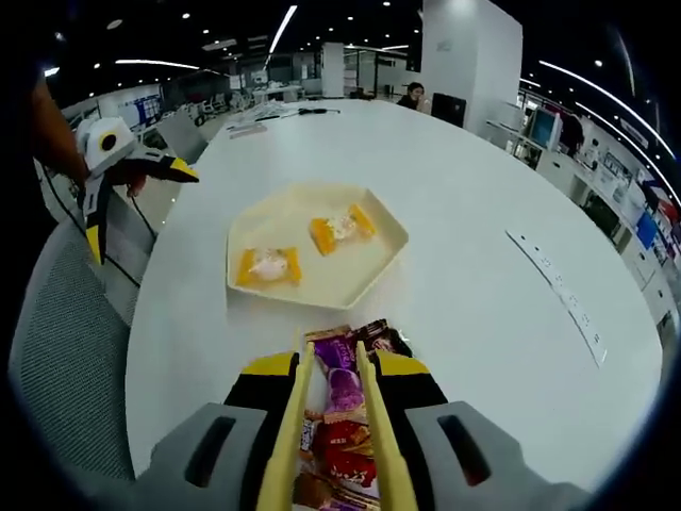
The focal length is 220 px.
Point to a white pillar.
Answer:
(468, 43)

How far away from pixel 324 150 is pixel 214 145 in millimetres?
454

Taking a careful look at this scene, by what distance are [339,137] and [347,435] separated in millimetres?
689

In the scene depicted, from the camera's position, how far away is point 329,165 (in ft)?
1.490

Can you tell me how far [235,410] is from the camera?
2.19 inches

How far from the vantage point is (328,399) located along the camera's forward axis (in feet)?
0.507

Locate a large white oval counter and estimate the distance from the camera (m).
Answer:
(458, 256), 0.267 m

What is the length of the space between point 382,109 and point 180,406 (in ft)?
4.775

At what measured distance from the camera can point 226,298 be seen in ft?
0.734

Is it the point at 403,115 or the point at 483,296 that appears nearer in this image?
the point at 483,296

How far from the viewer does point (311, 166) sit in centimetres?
45.1

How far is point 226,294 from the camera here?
0.228 metres

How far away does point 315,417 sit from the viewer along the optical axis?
14.0 centimetres

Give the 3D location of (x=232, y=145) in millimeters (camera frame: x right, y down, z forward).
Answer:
(-349, -371, 626)

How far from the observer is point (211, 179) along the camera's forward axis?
441 millimetres

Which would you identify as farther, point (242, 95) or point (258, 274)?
point (242, 95)

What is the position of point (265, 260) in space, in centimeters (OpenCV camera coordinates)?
(-7.3, 0.4, 22.1)

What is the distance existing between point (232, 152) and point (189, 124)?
3.735ft

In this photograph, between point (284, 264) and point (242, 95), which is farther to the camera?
point (242, 95)
